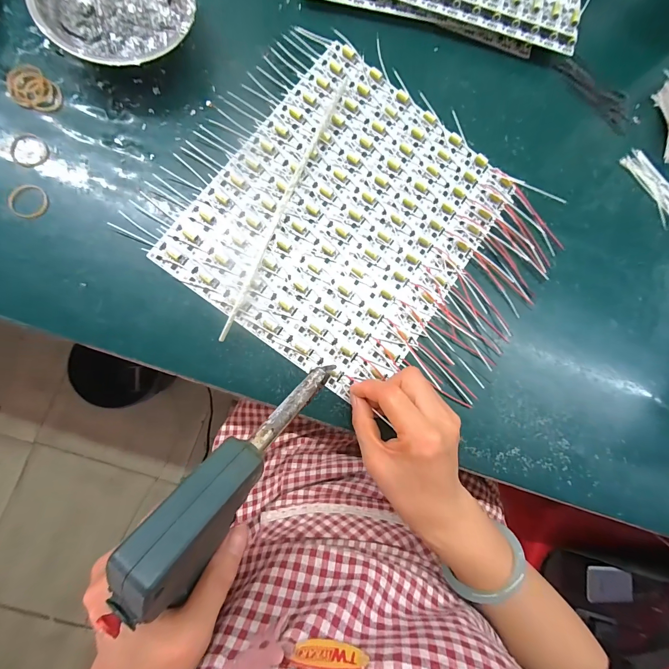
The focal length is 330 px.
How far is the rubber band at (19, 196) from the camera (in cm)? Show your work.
Endpoints: (7, 202), (49, 202)
Actual size: about 3.6 cm
Size in pixels = 49 - 7 = 42 px
Depth = focal length * actual size / size in pixels = 330 * 3.6 / 42 = 28.3 cm
